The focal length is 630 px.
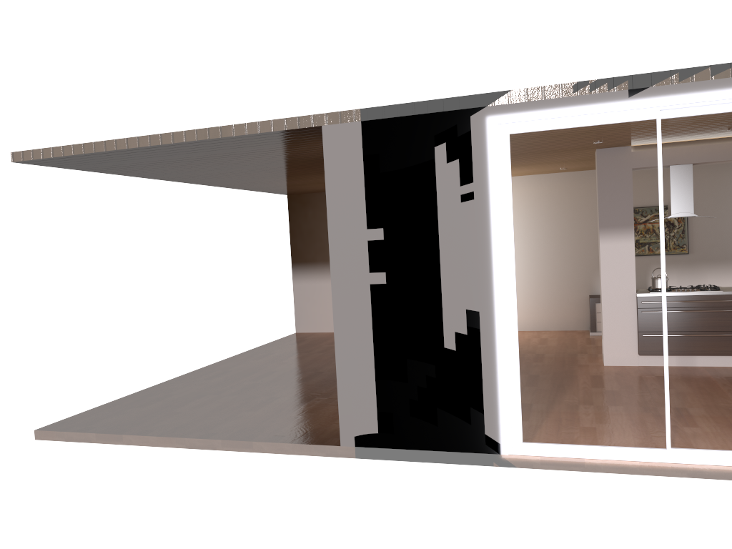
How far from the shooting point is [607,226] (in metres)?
7.84

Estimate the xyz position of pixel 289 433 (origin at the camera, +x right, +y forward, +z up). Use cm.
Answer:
(-70, 583, -146)

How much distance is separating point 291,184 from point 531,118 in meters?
6.05

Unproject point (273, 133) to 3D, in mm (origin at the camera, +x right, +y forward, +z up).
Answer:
(-800, 5477, 1220)

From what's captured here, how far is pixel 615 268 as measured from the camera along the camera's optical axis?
7.84 metres

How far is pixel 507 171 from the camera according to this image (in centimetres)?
484

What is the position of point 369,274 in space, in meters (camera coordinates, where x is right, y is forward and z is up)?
(0.03, 5.21, 0.00)

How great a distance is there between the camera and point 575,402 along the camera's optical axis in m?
6.36

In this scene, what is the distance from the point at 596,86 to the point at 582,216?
21.1 ft

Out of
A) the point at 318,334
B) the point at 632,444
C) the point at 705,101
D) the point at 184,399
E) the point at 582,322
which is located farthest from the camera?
the point at 318,334

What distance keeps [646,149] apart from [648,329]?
7.19 feet

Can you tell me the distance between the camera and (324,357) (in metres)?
9.65

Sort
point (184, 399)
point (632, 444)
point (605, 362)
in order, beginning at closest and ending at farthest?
point (632, 444) < point (184, 399) < point (605, 362)

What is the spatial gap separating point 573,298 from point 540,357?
2490 mm

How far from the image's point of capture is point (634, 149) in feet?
25.3

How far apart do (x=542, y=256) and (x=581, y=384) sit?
4.20m

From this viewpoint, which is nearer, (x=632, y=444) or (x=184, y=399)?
(x=632, y=444)

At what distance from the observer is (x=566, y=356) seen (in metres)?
8.69

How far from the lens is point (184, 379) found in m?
8.52

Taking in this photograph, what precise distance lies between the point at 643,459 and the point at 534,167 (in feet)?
19.2

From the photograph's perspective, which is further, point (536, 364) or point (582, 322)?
point (582, 322)

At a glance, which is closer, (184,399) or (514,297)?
(514,297)

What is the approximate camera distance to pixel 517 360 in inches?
193
